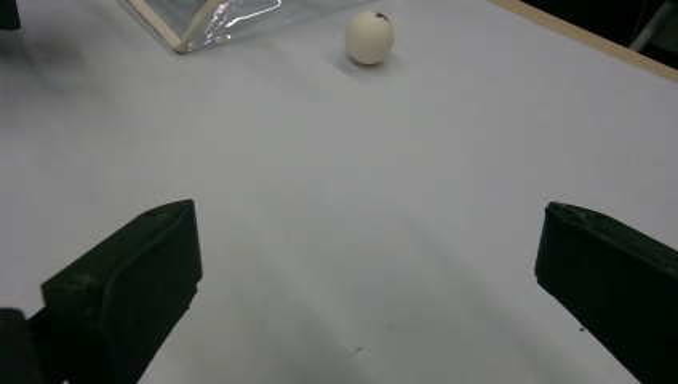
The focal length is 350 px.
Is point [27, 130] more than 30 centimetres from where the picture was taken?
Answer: No
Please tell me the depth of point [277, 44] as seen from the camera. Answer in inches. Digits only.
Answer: 11.8
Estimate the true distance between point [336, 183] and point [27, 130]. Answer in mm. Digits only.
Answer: 193
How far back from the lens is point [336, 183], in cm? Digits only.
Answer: 20.6
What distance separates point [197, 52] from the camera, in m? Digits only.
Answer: 0.283
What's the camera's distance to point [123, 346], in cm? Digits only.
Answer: 5.9
